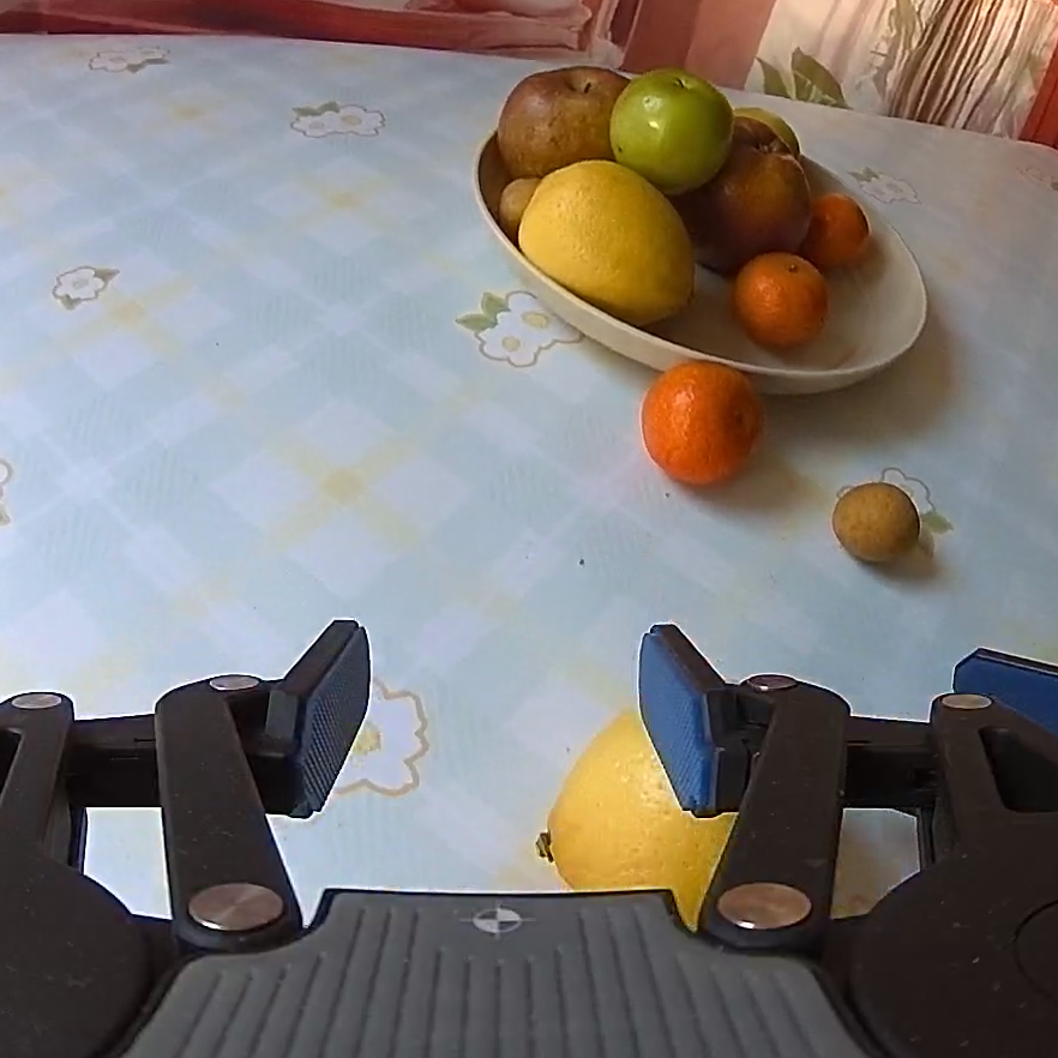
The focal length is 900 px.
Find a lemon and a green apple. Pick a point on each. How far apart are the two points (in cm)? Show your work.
Lemon: at (600, 227), depth ≈ 28.7 cm
Green apple: at (667, 119), depth ≈ 29.6 cm
Gap across the image ≈ 4.9 cm
Depth gap = 29.6 − 28.7 = 0.9 cm
Total distance = √(gap across the image² + depth gap²) = √(4.9² + 0.9²) = 5.0 cm
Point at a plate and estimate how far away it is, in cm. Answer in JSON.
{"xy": [879, 304], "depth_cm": 35.7}
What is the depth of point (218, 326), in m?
0.295
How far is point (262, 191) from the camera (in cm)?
35.6
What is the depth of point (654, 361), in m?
0.294
